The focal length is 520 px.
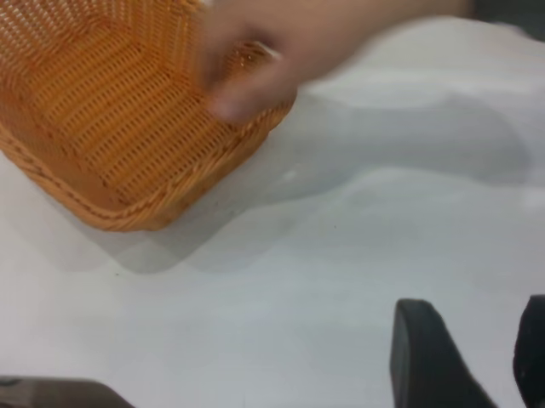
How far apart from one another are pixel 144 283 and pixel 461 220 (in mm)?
275

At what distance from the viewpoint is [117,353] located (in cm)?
40.1

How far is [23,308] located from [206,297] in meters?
0.145

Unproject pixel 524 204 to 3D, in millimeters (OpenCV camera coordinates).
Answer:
(225, -3, 458)

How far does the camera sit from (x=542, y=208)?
0.457 metres

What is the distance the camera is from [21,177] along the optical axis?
0.469 m

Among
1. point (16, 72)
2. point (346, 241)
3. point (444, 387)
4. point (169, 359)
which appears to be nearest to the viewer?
point (444, 387)

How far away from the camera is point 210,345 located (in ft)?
1.325

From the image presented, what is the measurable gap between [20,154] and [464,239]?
35.1 centimetres

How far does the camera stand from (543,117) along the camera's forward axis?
0.497 m

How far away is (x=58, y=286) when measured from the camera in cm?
42.5

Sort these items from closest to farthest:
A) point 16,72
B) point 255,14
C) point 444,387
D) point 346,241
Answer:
point 444,387 < point 255,14 < point 346,241 < point 16,72

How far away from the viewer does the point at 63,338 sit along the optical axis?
0.406 metres

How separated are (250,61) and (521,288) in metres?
0.286

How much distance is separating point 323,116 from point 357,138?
0.040 metres

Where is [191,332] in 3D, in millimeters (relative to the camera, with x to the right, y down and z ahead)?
(-61, 98, 408)

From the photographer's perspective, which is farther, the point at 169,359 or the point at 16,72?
the point at 16,72

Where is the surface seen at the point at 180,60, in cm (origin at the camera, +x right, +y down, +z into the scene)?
(-8.3, -13.9, 49.1)

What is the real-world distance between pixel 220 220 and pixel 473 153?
240 millimetres

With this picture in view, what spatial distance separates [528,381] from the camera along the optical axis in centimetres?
12.2

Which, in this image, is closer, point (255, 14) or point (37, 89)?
point (255, 14)

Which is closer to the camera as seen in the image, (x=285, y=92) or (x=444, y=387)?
(x=444, y=387)

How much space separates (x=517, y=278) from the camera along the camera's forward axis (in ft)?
1.409
